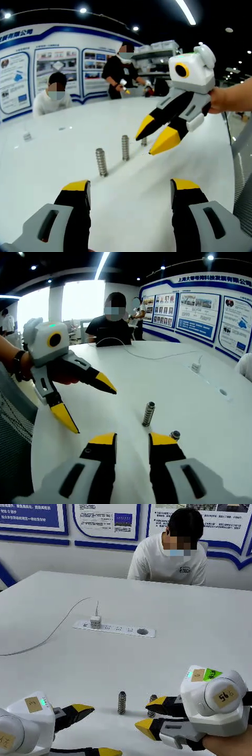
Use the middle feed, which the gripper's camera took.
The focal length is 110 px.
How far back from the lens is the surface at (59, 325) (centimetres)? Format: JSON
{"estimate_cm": 13.9}
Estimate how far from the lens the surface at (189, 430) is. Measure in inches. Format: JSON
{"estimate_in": 7.3}
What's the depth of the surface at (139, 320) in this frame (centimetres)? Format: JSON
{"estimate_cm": 223.6}
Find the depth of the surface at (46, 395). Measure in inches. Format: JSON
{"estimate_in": 5.1}
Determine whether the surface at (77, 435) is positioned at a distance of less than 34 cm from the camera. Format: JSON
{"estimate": true}
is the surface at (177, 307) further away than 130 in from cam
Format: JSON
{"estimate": false}
